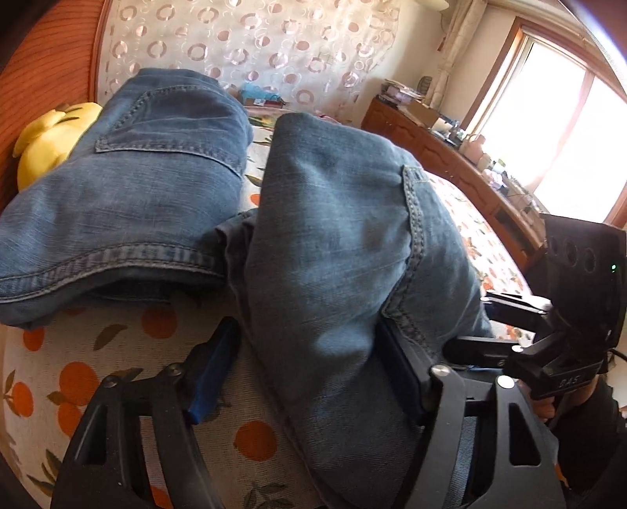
Depth reading at pixel (369,234)?
It's roughly 9.6 centimetres from the lens.
Check if pixel (490,183) is closer to camera than pixel (472,220). Return a boolean.
False
Am I right that pixel (333,275) is closer to the camera than pixel (403,68), or not? Return a boolean.
True
How much is the distance from pixel (472,220) to pixel (347,432)?
My estimate is 42.1 centimetres.
Say whether pixel (285,152) is located less than 18 centimetres from the camera that shot this. Return a boolean.
True
what depth is pixel (347,432) at
About 7.8 centimetres.
